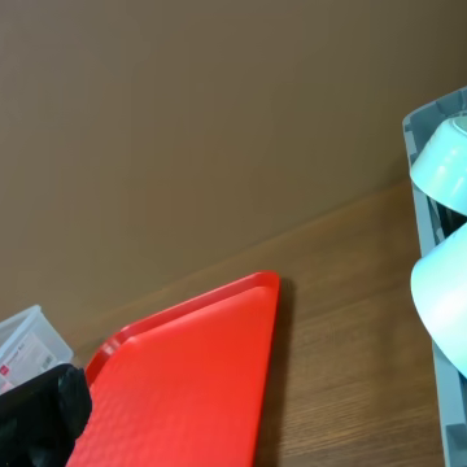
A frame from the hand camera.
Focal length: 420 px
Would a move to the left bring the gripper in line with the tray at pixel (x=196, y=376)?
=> yes
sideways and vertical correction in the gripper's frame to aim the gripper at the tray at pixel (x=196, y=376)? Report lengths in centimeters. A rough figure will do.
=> 9 left; 25 down
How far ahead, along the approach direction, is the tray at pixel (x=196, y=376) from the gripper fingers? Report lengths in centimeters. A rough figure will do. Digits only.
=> 27
